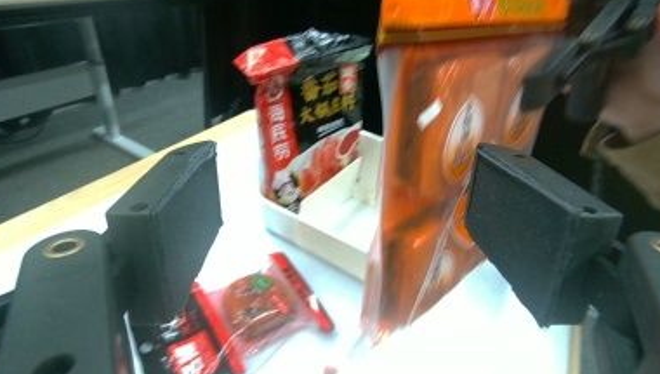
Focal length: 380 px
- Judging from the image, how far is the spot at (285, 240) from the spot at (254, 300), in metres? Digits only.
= 0.104
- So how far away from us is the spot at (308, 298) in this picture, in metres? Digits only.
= 0.346
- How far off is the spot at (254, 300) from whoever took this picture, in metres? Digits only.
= 0.328
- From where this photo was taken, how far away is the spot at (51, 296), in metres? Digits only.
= 0.056
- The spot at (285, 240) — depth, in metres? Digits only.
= 0.424
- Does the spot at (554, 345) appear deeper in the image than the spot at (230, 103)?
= No
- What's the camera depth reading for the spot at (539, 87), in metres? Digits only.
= 0.195
